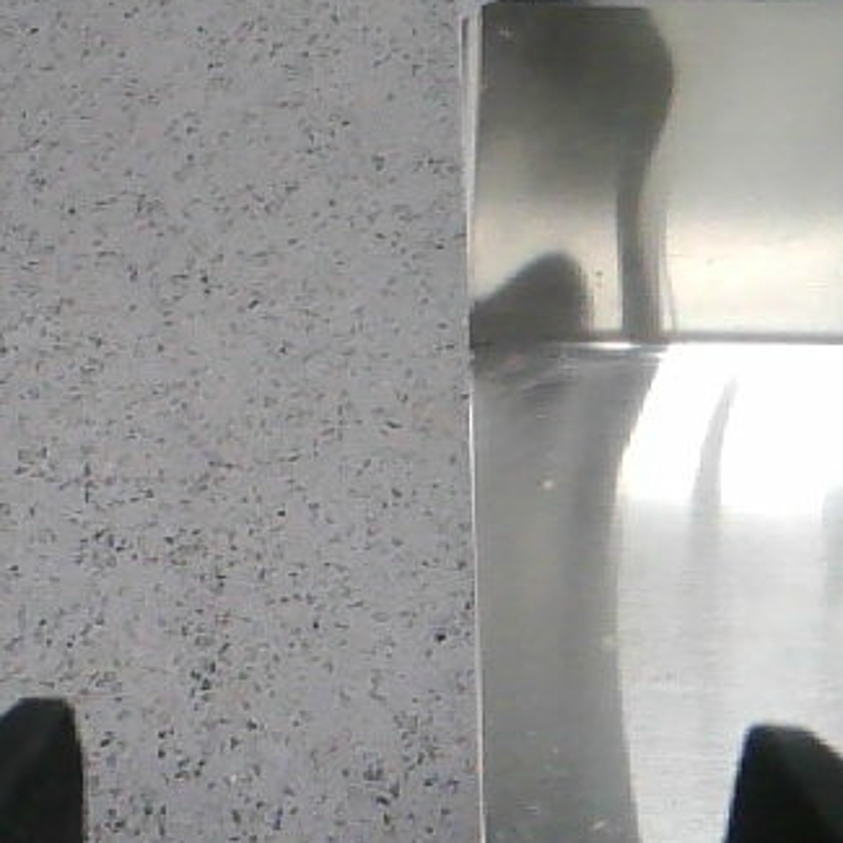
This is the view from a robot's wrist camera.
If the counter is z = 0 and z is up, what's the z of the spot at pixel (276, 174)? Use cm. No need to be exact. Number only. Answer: 0
